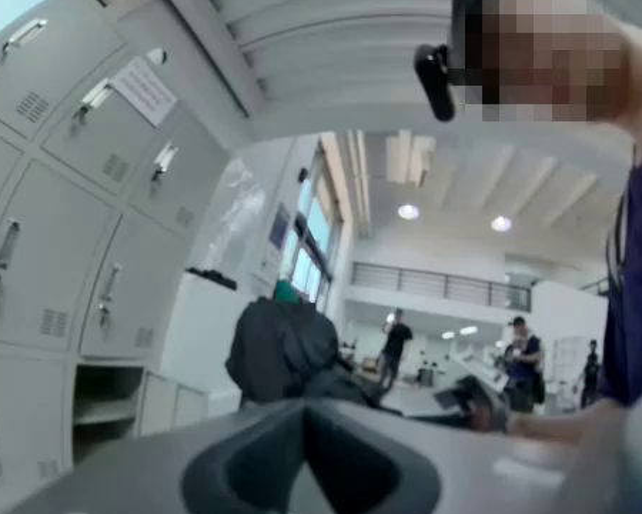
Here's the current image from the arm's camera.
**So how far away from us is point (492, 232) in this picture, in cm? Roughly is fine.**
578 centimeters

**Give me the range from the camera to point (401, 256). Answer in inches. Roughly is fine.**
247 inches

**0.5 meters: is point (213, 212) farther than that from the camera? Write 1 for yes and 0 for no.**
1

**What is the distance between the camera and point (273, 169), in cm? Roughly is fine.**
207 centimeters

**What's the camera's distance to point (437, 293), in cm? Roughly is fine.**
581 centimeters

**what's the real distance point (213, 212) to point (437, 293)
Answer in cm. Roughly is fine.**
632 centimeters

